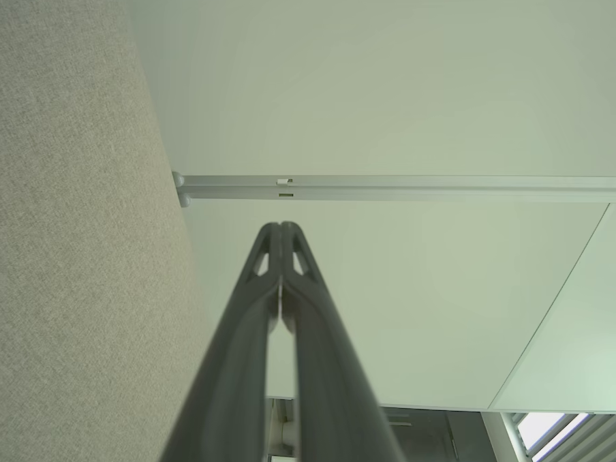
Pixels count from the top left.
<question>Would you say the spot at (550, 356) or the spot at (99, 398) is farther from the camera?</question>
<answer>the spot at (550, 356)</answer>
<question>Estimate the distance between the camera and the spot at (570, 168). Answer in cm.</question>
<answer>72.7 cm</answer>
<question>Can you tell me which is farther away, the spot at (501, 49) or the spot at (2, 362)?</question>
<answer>the spot at (501, 49)</answer>
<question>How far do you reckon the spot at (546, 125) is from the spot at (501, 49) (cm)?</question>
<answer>18.2 cm</answer>
